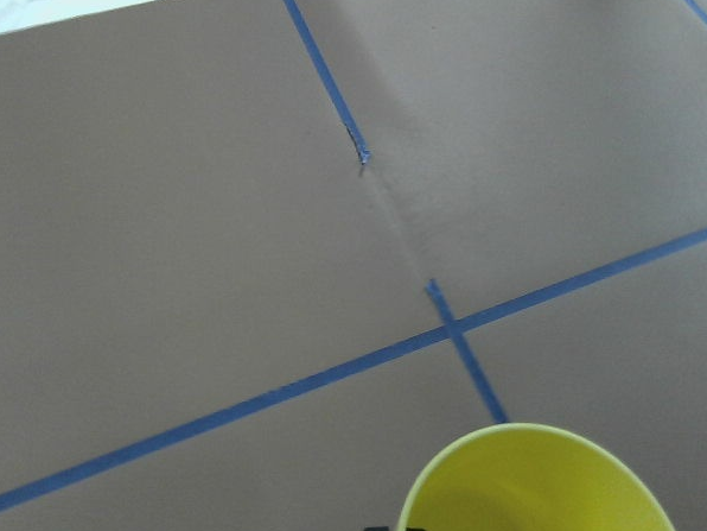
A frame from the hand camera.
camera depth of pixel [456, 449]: 19.6 cm.
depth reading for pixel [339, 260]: 40.4 cm.
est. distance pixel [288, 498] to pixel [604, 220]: 31.2 cm.
